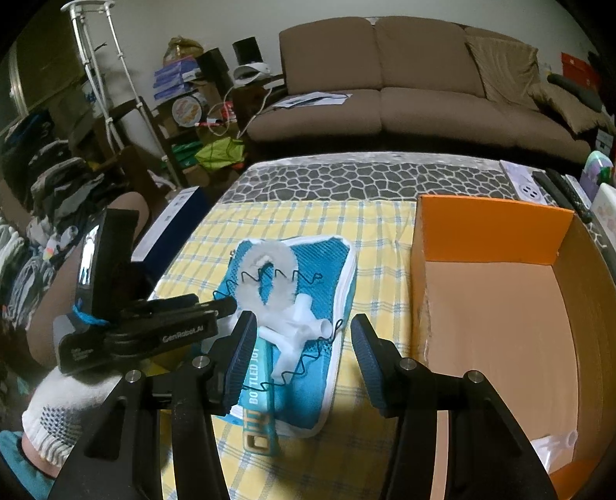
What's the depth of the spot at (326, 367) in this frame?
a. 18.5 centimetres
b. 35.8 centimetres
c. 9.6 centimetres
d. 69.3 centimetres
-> a
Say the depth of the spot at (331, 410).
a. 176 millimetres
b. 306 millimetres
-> a
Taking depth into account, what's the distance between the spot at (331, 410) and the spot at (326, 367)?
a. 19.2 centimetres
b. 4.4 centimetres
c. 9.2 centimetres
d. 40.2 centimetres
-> b
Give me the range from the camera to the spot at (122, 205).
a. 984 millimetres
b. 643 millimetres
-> b
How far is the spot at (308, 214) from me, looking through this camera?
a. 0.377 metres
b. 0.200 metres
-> a
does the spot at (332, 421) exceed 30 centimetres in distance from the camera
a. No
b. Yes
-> a
